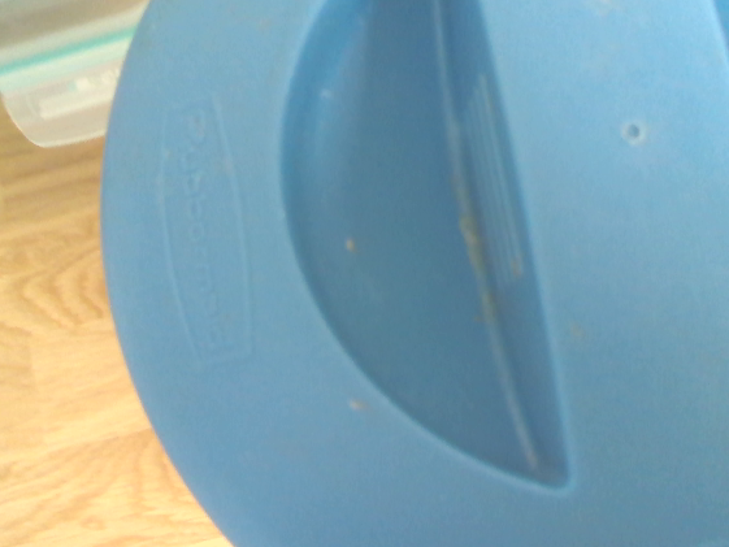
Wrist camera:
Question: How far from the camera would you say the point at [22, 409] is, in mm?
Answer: Approximately 342 mm

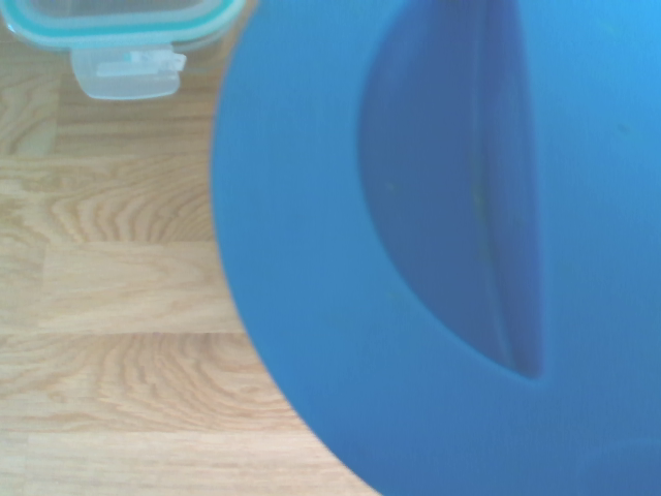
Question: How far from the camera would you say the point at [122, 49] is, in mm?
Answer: Approximately 305 mm

